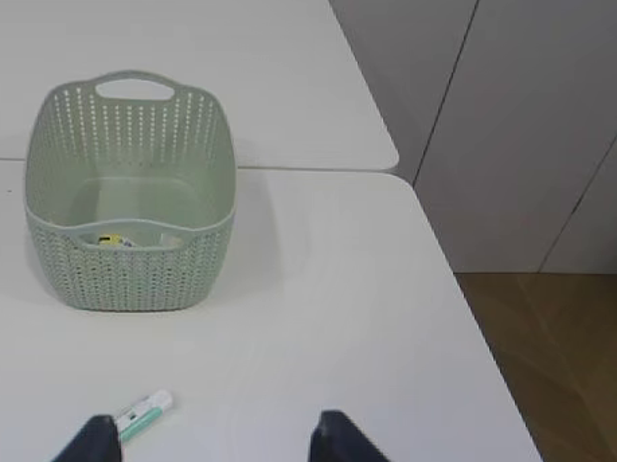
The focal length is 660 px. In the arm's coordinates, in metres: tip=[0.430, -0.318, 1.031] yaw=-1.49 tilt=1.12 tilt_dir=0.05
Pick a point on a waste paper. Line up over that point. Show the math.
Waste paper: at (114, 241)
Where the gripper would land: below the image
Error right in the image ≈ -0.044 m
Error up in the image ≈ 0.249 m
Image right, in the arm's axes = (cos(yaw), sin(yaw)) = (cos(-1.49), sin(-1.49)) = (0.081, -0.997)
Image up, in the arm's axes = (-sin(yaw), cos(yaw)) = (0.997, 0.081)
Move = error right × image right + error up × image up = -0.044 × (0.081, -0.997) + 0.249 × (0.997, 0.081) = (0.245, 0.064) m
New position = tip + move = (0.430, -0.318) + (0.245, 0.064) = (0.675, -0.254) m
Length of the move = √(0.245² + 0.064²) = 0.253 m
Lined up to begin with (within 0.02 m)? 0.253 ≥ 0.02, so no
